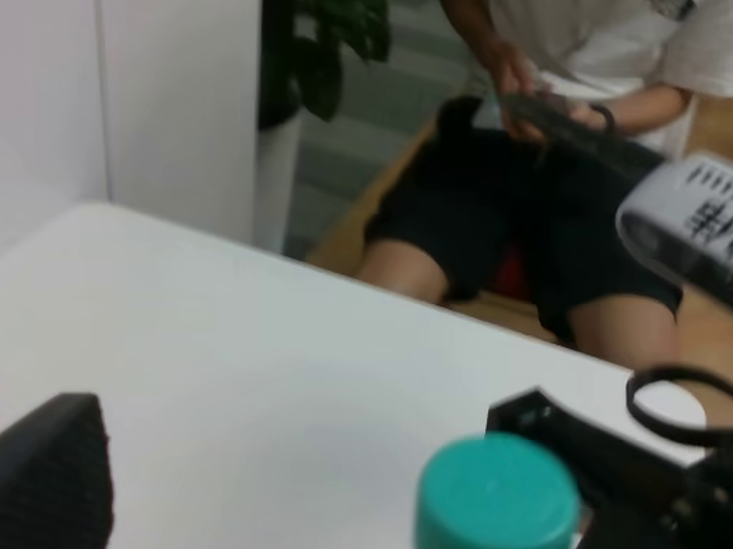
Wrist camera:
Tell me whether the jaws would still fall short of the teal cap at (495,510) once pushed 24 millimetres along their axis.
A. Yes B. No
B. No
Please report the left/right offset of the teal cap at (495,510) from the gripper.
Right by 12 millimetres
